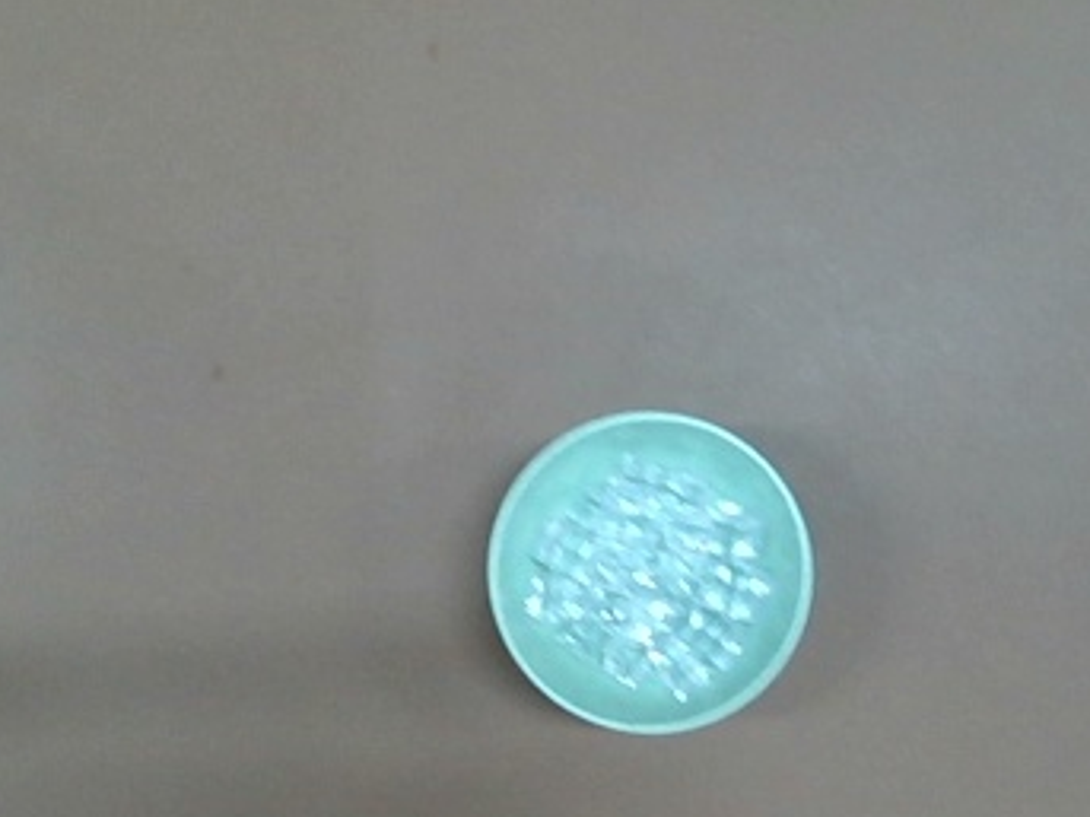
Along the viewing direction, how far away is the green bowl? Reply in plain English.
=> The picture puts the green bowl at a depth of 54.5 centimetres.
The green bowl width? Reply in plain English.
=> The green bowl is roughly 13.7 centimetres across.
